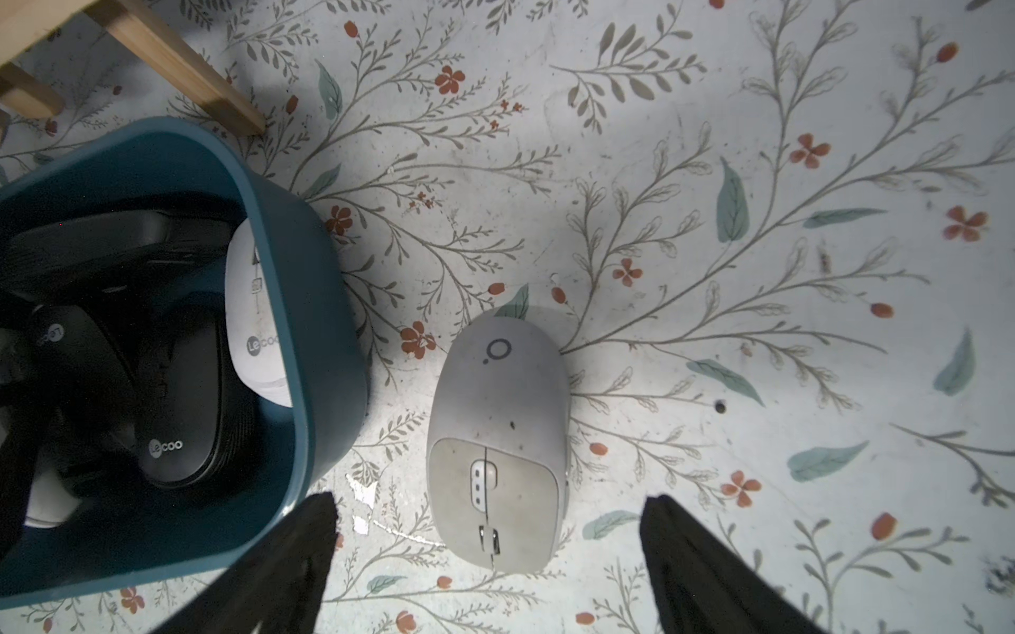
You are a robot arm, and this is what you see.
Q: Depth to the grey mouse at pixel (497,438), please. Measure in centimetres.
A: 14.1cm
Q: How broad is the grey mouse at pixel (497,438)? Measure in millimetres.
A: 60mm
